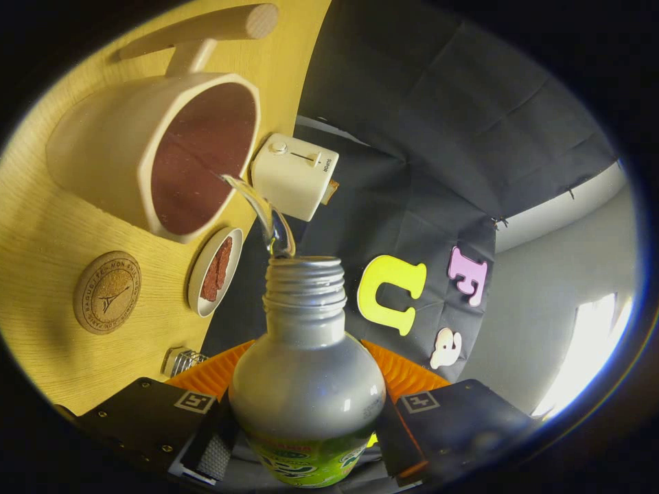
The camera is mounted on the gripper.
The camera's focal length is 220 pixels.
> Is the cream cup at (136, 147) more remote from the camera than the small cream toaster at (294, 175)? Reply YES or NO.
NO
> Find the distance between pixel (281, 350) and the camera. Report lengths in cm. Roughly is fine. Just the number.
8
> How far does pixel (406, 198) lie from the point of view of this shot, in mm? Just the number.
967
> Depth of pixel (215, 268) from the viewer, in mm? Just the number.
390
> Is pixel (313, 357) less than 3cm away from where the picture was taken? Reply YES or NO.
NO
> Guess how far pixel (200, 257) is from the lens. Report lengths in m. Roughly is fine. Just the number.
0.31
